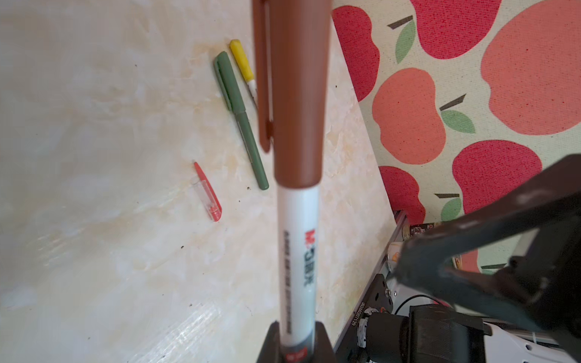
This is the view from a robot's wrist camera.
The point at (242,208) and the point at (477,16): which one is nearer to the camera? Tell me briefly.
the point at (242,208)
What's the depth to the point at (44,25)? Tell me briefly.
171 mm or so.
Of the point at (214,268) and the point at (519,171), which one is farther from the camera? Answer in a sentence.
The point at (519,171) sits farther back.
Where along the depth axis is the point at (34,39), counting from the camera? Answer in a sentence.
It's about 166 mm away.
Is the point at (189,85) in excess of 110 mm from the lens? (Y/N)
Y
